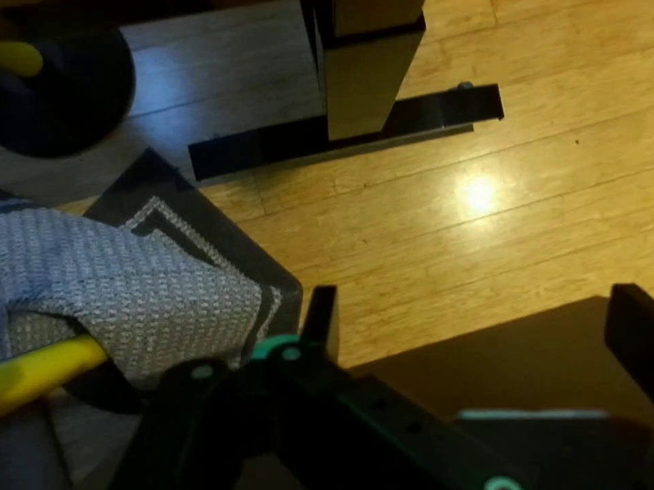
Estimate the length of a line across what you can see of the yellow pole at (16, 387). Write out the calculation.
Real size ~ 6.1 cm
Endpoints: (4, 363), (25, 403)
Size in pixels = sqrt((25 - 4)**2 + (403 - 363)**2) = 45 px
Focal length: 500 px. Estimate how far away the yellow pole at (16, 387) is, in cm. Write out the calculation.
Distance = focal length * real size / size in pixels = 500 * 6.1 / 45 = 67.8 cm
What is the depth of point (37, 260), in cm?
88.2
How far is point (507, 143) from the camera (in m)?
1.173
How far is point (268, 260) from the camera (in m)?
1.121
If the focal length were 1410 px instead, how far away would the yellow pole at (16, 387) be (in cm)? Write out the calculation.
Distance = focal length * real size / size in pixels = 1410 * 6.1 / 45 = 191.1 cm
